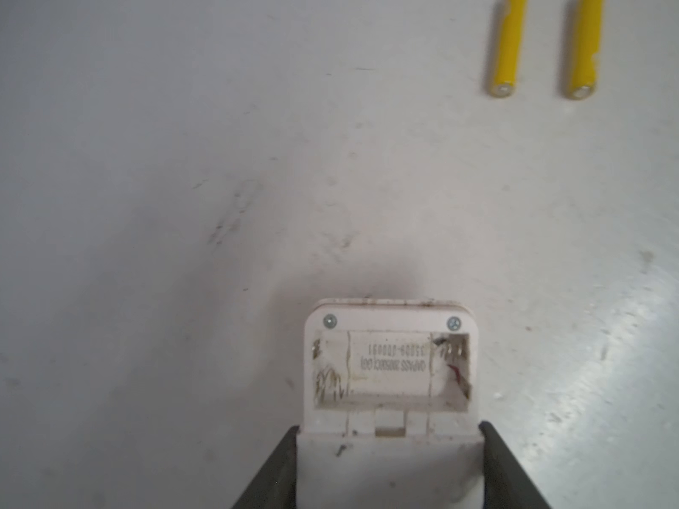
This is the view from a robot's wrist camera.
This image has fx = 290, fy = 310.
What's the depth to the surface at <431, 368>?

8.0 cm

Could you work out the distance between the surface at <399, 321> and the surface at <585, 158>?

11.1 cm

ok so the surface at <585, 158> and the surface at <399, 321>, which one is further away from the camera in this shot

the surface at <585, 158>

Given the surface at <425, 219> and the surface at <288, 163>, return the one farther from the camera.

the surface at <288, 163>

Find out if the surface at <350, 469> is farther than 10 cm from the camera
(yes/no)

no

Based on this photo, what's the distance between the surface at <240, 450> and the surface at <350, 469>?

8.8 cm

